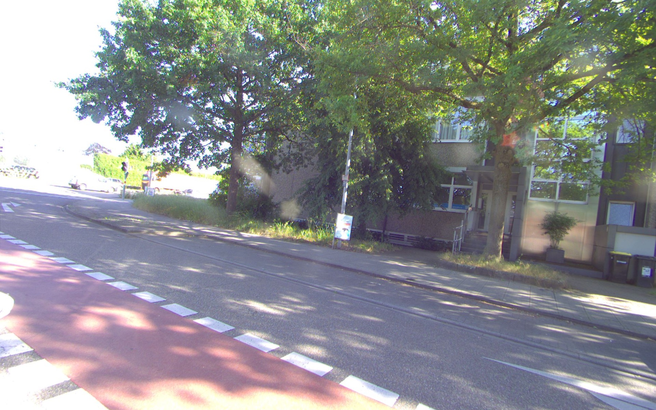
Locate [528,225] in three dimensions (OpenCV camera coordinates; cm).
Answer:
(988, 54, 1673)

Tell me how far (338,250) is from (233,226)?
18.7ft

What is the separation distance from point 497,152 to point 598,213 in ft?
29.4

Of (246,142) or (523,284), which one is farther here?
(246,142)

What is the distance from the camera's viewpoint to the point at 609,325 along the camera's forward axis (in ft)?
20.6

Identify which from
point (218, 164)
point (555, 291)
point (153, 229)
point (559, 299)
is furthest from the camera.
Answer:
point (218, 164)

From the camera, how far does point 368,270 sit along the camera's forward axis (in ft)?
29.2

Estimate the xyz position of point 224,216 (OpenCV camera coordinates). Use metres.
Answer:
(-5.03, 0.12, 16.12)

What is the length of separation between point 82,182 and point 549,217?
39760 mm

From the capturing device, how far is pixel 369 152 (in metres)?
14.1

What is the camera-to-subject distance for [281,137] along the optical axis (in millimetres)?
20663

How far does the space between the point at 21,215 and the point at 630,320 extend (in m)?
18.0

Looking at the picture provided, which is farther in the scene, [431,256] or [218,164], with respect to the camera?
[218,164]

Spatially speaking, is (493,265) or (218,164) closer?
(493,265)

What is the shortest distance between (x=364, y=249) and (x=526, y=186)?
782 centimetres

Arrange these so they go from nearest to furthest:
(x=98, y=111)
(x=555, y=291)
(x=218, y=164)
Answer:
(x=555, y=291) → (x=98, y=111) → (x=218, y=164)

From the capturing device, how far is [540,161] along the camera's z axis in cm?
1393

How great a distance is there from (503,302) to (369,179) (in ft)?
25.9

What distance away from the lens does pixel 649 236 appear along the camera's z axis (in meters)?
12.0

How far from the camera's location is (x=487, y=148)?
284 inches

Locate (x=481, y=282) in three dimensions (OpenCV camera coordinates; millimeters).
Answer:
(4032, 1745, 8914)

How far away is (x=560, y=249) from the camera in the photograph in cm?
1431

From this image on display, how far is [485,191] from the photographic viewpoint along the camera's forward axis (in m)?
18.5
